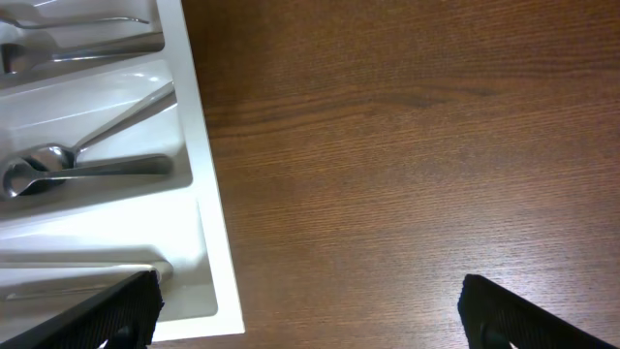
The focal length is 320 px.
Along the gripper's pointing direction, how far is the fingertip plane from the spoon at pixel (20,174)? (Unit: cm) 19.6 centimeters
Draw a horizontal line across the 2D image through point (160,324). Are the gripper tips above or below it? above
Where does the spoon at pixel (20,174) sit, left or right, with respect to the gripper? left
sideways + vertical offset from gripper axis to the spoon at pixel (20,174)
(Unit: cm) 27.5 centimeters to the left and 5.4 centimeters down
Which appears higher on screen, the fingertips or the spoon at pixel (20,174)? the spoon at pixel (20,174)
